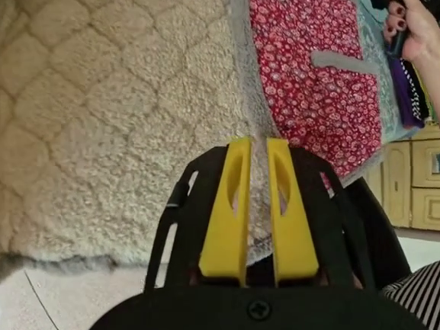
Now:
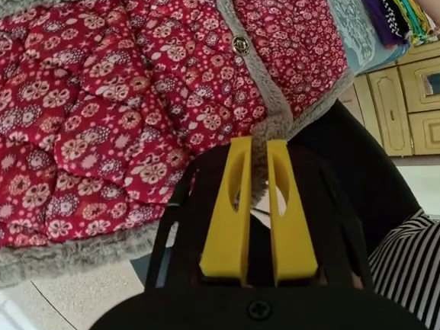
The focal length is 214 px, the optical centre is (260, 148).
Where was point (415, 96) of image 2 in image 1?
[422, 172]
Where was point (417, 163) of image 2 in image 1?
[413, 236]
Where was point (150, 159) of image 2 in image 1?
hidden
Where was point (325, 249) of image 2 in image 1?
on the gripper
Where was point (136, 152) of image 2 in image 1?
hidden
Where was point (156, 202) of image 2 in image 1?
hidden
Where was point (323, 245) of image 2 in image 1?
on the gripper
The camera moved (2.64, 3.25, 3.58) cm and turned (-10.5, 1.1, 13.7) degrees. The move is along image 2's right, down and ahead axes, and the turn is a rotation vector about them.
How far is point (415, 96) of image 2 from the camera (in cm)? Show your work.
Same point in image 1: (422, 172)
Lens distortion: too large to triangulate
Depth ≈ 153.3 cm
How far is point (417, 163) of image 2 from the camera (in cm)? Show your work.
Same point in image 1: (413, 236)
Lens distortion: too large to triangulate
Depth ≈ 168.8 cm
